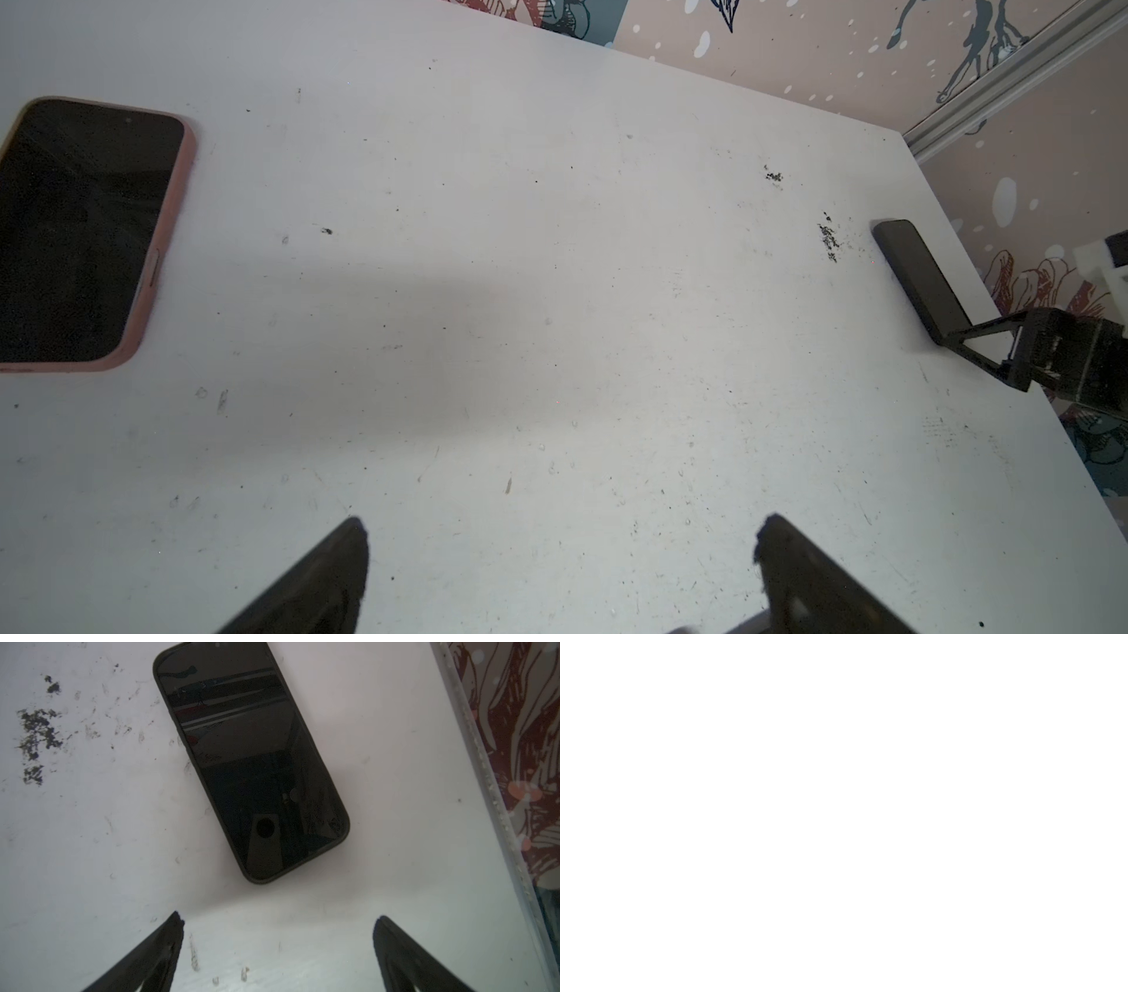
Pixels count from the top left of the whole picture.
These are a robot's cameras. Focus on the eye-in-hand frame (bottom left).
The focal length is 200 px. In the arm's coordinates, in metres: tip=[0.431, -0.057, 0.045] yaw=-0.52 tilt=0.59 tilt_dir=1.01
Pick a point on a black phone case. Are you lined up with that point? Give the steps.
Black phone case: pixel (251, 763)
Going straight down, the gripper lands at: (275, 904)
Gap right in the picture ≈ -0.015 m
Gap up in the picture ≈ 0.084 m
Picture right, in the arm's axes = (cos(yaw), sin(yaw)) = (cos(-0.52), sin(-0.52)) = (0.868, -0.497)
Picture up, in the arm's axes = (-sin(yaw), cos(yaw)) = (0.497, 0.868)
Move = gap right × picture right + gap up × picture up = -0.015 × (0.868, -0.497) + 0.084 × (0.497, 0.868) = (0.029, 0.080) m
Target = tip + move = (0.431, -0.057) + (0.029, 0.080) = (0.460, 0.023) m
Length of the move = √(0.029² + 0.080²) = 0.085 m
Lined up (within 0.02 m)? 0.085 ≥ 0.02, so no
